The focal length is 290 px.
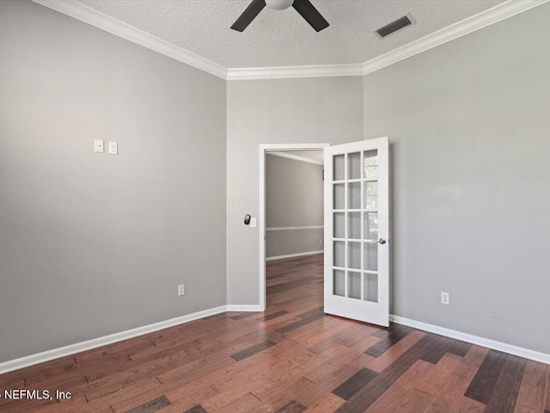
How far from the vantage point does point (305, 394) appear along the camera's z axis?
1.97 meters

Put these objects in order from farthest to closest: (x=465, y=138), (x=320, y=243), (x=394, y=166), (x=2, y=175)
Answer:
(x=320, y=243), (x=394, y=166), (x=465, y=138), (x=2, y=175)

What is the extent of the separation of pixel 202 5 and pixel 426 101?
245 cm

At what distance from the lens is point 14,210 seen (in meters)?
2.30

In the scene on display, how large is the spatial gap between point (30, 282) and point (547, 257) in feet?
14.1

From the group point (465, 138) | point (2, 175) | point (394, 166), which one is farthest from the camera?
point (394, 166)

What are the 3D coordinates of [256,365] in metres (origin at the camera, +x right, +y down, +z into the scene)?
(-0.15, 1.31, 2.35)

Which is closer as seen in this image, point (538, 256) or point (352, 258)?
point (538, 256)

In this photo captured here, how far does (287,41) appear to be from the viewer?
10.1ft

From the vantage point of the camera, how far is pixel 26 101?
235 cm

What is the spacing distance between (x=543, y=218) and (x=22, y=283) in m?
4.36

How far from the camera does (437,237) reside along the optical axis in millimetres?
3010

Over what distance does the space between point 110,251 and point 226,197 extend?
1.47 meters

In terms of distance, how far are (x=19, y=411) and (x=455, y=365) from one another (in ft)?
10.4

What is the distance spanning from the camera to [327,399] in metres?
1.90

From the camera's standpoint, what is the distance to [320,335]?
2934 mm

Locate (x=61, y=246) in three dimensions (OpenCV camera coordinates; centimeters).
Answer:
(-188, 35, 250)

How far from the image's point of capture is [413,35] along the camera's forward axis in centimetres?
301

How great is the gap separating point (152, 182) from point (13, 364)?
6.17ft

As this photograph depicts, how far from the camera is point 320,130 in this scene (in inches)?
144

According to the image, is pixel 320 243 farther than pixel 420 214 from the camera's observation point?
Yes

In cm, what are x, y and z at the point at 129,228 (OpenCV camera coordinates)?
(-149, 23, 290)

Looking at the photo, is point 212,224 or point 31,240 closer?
point 31,240
